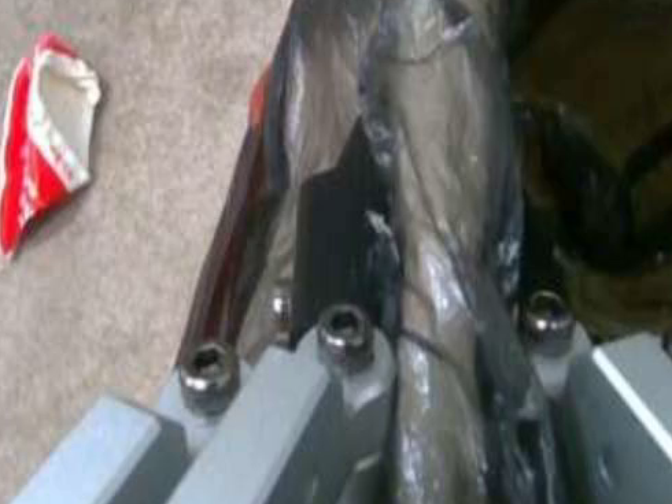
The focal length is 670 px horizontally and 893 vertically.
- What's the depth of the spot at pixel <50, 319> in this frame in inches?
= 22.9
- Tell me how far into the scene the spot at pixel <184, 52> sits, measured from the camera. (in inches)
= 26.3
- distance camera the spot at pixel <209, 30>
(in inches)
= 26.4
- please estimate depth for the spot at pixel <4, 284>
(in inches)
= 23.7
